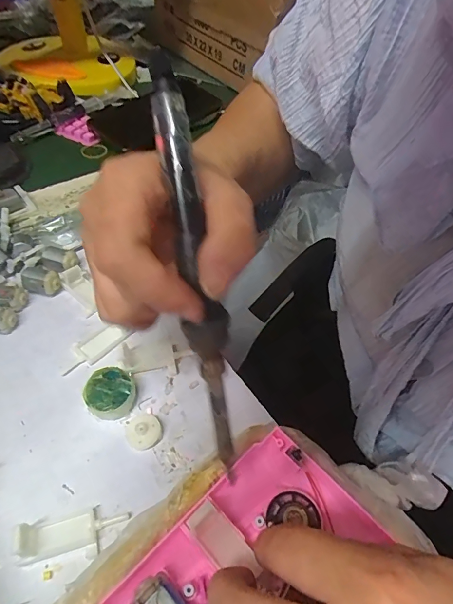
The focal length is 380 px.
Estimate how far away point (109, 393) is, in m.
0.258
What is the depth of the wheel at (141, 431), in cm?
25.7
